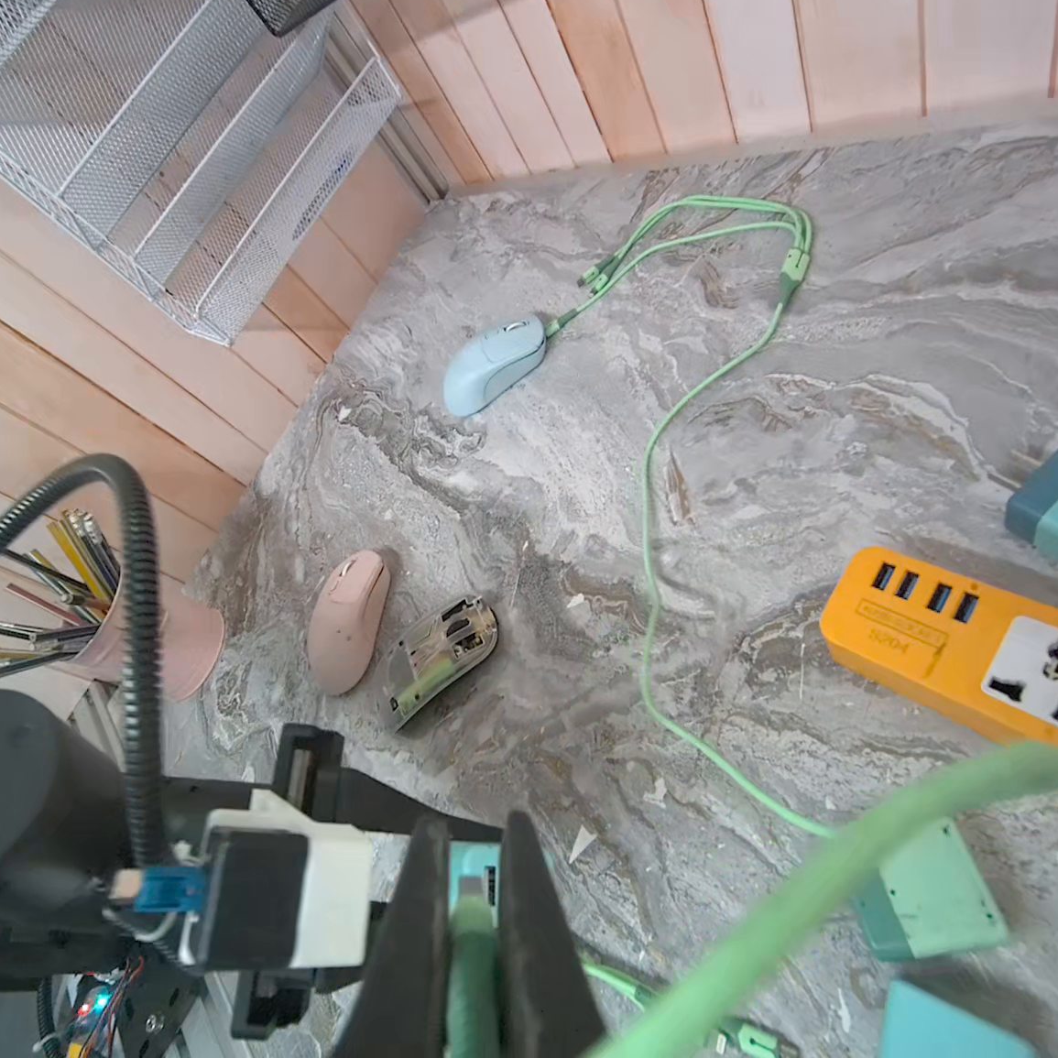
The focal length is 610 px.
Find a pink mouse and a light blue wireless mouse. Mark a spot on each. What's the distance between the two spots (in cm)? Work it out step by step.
Pink mouse: at (347, 619), depth ≈ 48.0 cm
Light blue wireless mouse: at (493, 365), depth ≈ 52.7 cm
Gap across the image ≈ 22.6 cm
Depth gap = 52.7 − 48.0 = 4.7 cm
Total distance = √(gap across the image² + depth gap²) = √(22.6² + 4.7²) = 23.1 cm
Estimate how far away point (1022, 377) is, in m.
0.315
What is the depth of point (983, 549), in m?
0.291
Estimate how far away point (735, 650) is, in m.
0.335
